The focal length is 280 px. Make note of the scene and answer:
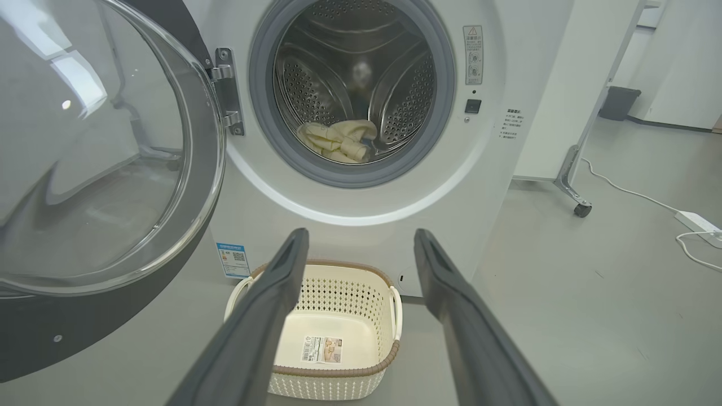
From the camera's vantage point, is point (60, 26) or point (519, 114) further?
point (519, 114)

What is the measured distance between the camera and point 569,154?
113.9 cm

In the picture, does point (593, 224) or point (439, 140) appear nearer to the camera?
point (439, 140)

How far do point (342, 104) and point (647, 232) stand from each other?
1223 millimetres

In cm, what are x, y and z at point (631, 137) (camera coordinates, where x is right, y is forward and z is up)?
(222.9, 216.2, 49.0)

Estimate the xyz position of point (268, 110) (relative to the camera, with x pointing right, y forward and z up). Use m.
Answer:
(-0.156, 0.469, 0.148)

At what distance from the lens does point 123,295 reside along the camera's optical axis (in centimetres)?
32.9

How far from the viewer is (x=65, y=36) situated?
8.39 inches

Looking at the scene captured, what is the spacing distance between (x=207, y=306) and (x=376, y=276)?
16.47 inches

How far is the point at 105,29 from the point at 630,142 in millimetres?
2929

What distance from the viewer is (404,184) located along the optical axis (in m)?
0.527

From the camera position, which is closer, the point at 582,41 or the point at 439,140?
the point at 439,140

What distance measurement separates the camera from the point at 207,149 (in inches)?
14.51

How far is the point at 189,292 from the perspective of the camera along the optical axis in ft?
2.254

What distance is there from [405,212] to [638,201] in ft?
4.446

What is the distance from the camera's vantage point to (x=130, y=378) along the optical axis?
0.499 m

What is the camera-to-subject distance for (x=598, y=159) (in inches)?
65.20

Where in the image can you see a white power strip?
[699, 221]
